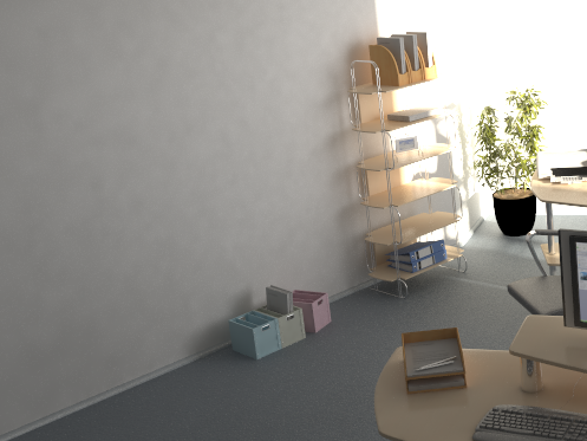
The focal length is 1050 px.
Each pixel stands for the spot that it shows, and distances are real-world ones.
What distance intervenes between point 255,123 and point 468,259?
198cm

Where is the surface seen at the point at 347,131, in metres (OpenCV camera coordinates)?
(0.36, -0.58, 6.89)

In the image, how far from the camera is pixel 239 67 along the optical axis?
6.29 m

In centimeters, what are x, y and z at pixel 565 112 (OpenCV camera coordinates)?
(209, -83, 789)

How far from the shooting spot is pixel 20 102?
5497 millimetres

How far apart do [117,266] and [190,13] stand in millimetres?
1482

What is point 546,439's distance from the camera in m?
3.42

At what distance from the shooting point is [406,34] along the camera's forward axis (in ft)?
22.0

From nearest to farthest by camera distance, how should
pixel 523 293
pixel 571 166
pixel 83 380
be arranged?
pixel 523 293 < pixel 83 380 < pixel 571 166

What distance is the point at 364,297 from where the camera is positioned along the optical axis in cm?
699

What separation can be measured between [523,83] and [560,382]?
14.8ft

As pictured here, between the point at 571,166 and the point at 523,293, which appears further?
the point at 571,166

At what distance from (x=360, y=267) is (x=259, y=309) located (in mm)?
934

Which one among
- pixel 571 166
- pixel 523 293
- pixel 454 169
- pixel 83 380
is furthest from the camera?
pixel 454 169

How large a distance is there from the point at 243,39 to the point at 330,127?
88 centimetres

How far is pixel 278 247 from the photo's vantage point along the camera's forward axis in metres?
6.67

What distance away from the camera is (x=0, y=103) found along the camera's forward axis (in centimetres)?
544

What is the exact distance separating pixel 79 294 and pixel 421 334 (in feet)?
7.78

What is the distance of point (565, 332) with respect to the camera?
3.86 m

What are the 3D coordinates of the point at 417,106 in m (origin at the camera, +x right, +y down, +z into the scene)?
(0.84, -0.77, 7.02)

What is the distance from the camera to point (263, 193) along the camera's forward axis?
21.5 feet

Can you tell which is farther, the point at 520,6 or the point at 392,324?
the point at 520,6

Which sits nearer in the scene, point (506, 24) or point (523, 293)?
point (523, 293)
